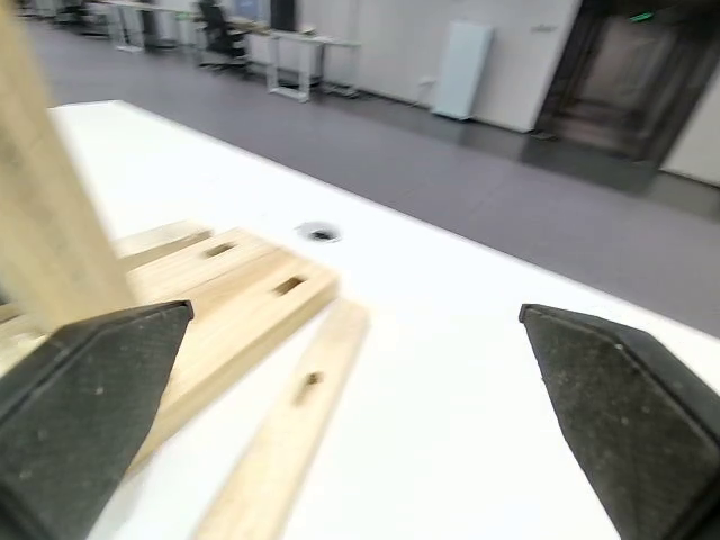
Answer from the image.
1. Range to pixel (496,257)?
46.3 cm.
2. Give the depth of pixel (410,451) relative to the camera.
22.4 cm.
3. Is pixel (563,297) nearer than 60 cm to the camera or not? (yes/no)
Yes.
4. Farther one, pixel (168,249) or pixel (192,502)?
Pixel (168,249).
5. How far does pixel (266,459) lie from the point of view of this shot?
19.7 cm.
